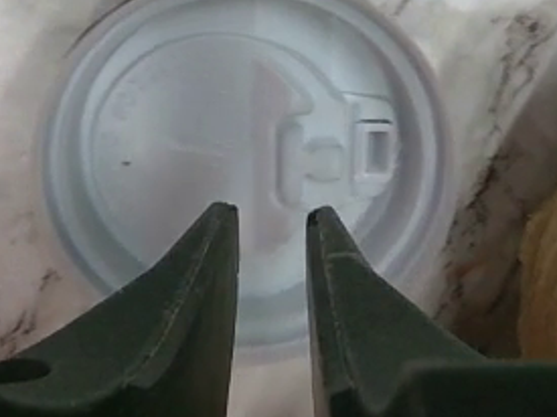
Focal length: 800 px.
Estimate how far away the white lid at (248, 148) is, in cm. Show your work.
True size ≈ 9.6 cm
Edge pixels: (66, 75), (446, 228)
Size in the image = √((446 - 66)² + (228 - 75)²) = 410 px
Depth = focal length · true size / size in the image = 800 · 9.6 / 410 = 18.7 cm
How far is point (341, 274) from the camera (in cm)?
10.6
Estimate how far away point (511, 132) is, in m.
0.21
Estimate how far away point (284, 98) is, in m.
0.18
